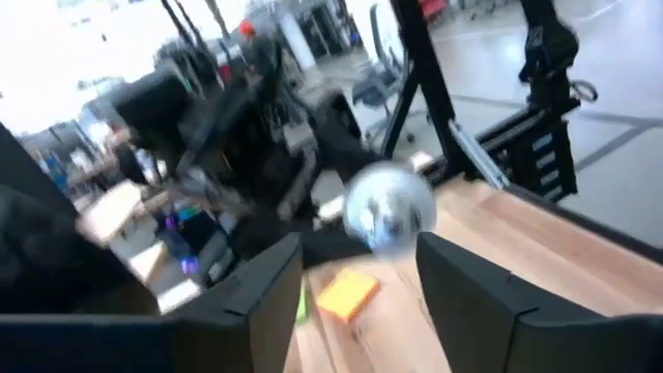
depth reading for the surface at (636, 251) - 0.359 m
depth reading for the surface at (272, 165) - 0.250 m
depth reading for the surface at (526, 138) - 0.646 m
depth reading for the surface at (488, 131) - 0.702 m
